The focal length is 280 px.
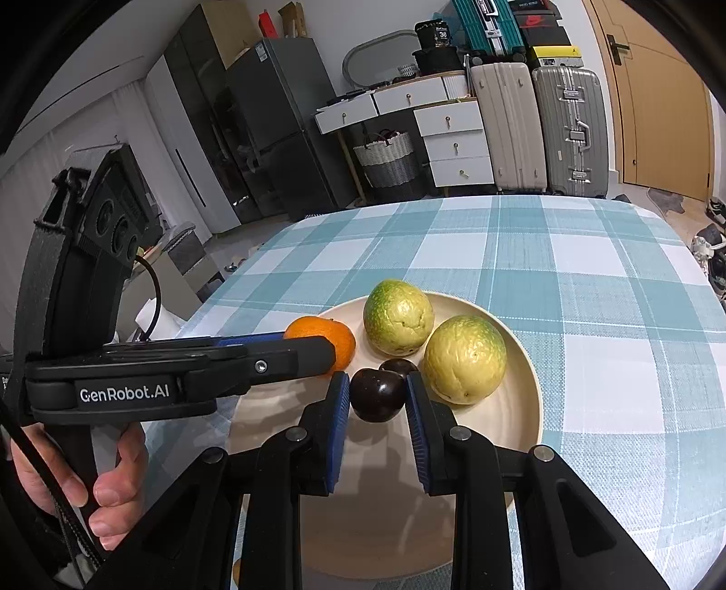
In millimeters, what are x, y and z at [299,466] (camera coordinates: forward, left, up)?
(67, 21, -42)

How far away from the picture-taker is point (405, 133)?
142.8cm

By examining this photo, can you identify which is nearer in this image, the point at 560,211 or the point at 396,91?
the point at 560,211

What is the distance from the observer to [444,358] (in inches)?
5.59

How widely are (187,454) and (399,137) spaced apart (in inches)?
67.96

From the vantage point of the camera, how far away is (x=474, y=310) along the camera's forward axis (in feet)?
0.606

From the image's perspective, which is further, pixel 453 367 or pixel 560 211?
pixel 560 211

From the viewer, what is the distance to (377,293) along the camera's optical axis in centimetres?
19.4

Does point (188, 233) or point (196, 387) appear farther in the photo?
point (188, 233)

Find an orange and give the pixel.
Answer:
(322, 333)

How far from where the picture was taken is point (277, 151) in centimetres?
172.2

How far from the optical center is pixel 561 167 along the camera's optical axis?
1050 mm

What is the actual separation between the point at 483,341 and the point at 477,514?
4.14 inches

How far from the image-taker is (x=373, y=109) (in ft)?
4.229

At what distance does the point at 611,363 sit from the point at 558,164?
144.1 cm

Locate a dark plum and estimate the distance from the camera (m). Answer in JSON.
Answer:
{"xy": [378, 394], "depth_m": 0.120}

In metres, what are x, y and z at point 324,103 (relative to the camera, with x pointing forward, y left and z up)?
(1.543, 0.371, 1.503)

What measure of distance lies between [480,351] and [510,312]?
0.301ft

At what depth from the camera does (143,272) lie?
854mm

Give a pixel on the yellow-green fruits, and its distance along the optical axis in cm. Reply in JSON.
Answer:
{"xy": [397, 317], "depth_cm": 17.9}

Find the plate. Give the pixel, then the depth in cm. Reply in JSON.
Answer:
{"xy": [527, 385], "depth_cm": 13.6}
